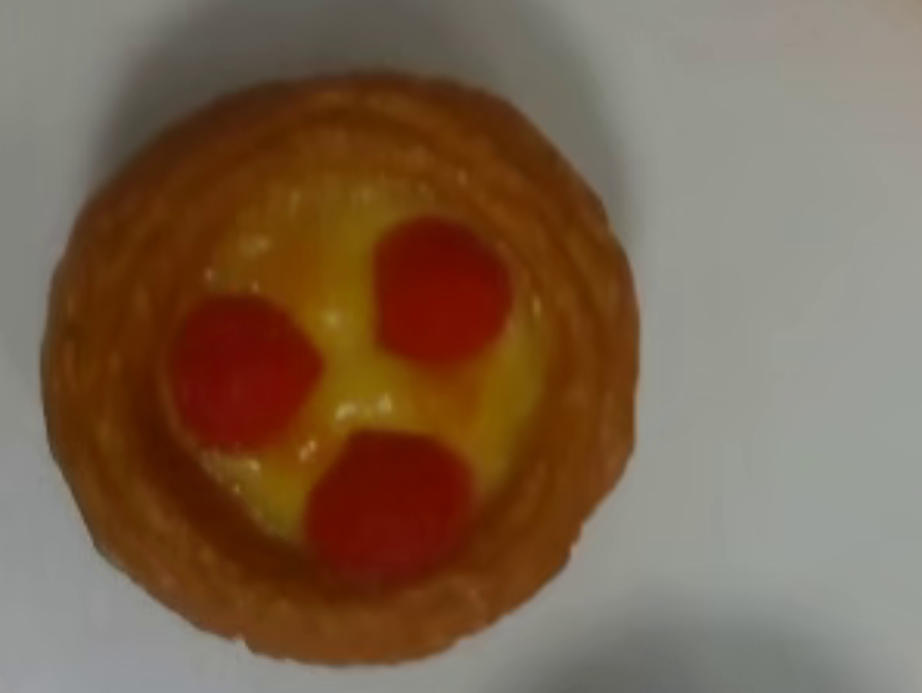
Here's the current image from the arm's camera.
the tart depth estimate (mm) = 217
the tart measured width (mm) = 69
